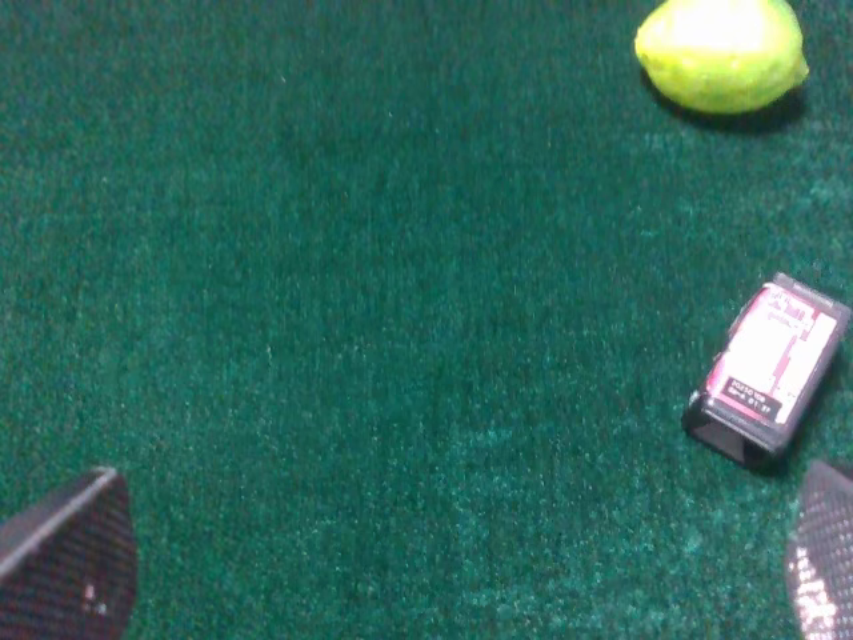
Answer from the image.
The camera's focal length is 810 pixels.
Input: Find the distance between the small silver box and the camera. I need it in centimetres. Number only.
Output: 36.1
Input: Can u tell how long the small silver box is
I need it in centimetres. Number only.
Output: 8.5
